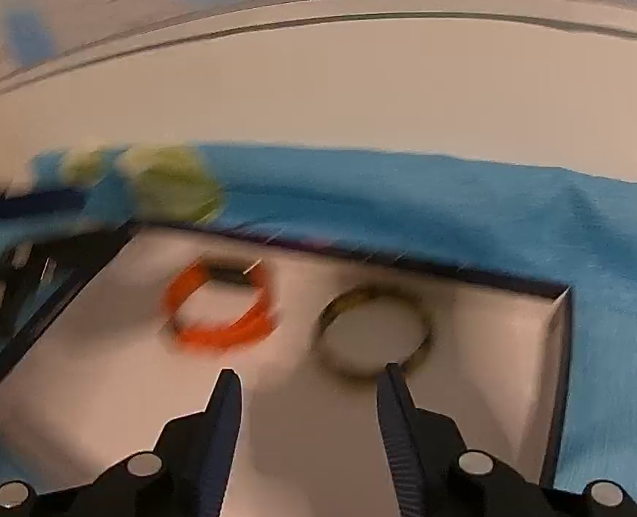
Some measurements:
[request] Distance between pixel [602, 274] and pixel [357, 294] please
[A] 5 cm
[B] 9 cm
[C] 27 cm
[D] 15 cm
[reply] [D] 15 cm
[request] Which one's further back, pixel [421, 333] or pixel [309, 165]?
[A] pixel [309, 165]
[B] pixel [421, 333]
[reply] [A] pixel [309, 165]
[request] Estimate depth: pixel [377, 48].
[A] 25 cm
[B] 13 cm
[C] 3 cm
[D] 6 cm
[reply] [A] 25 cm
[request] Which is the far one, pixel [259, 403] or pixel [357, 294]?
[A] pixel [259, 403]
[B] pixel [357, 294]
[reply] [B] pixel [357, 294]
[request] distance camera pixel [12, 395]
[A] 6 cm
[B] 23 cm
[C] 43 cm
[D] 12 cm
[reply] [B] 23 cm
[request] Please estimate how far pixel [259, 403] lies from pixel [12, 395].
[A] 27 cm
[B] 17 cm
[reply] [B] 17 cm
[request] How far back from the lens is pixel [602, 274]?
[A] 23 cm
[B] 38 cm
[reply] [A] 23 cm
